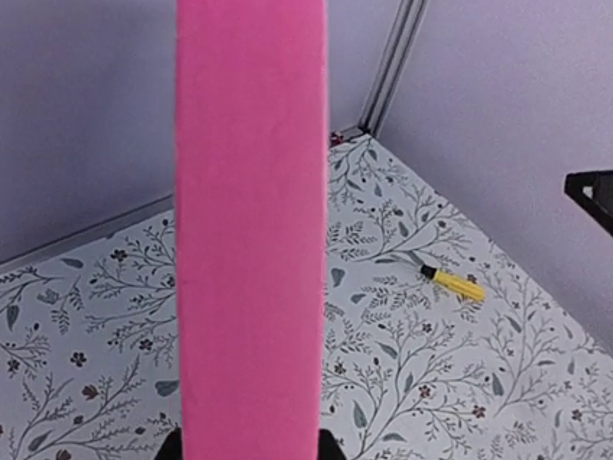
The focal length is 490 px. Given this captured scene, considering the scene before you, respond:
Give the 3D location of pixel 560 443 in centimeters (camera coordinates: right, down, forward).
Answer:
(32.6, 26.9, 53.3)

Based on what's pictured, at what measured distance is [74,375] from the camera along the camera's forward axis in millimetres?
448

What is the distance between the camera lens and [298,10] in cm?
5.6

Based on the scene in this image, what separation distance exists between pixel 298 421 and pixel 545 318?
71.1 centimetres

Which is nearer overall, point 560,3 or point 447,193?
point 560,3

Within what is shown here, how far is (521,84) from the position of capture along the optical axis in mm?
673

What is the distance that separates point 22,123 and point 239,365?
466mm

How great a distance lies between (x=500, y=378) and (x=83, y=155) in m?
0.573

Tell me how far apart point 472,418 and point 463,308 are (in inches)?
6.30

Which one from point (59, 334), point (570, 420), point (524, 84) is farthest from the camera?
point (524, 84)

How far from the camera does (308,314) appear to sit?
62 mm

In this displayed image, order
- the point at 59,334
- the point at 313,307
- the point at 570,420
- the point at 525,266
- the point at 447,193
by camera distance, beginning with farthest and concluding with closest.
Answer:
1. the point at 447,193
2. the point at 525,266
3. the point at 570,420
4. the point at 59,334
5. the point at 313,307

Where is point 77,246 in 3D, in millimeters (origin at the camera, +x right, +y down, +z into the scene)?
(-277, 23, 553)

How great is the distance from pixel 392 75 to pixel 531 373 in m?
0.536

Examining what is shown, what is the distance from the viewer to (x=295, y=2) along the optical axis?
56 mm

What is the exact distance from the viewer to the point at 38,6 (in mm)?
355

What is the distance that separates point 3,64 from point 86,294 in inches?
10.60

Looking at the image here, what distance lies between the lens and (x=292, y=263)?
0.199ft

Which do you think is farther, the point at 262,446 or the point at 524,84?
the point at 524,84

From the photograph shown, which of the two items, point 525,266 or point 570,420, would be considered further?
point 525,266

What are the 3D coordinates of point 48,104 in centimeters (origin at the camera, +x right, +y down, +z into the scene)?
(-25.5, -12.3, 43.1)

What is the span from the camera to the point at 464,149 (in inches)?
31.15

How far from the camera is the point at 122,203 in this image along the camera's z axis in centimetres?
59.8
